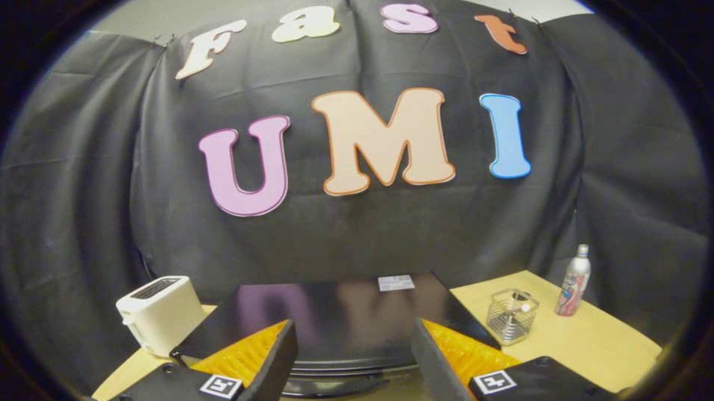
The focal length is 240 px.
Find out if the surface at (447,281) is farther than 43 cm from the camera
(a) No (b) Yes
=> b
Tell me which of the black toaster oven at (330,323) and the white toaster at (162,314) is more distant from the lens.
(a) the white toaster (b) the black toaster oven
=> a
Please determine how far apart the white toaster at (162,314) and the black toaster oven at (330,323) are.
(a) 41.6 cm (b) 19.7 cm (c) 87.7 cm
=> a
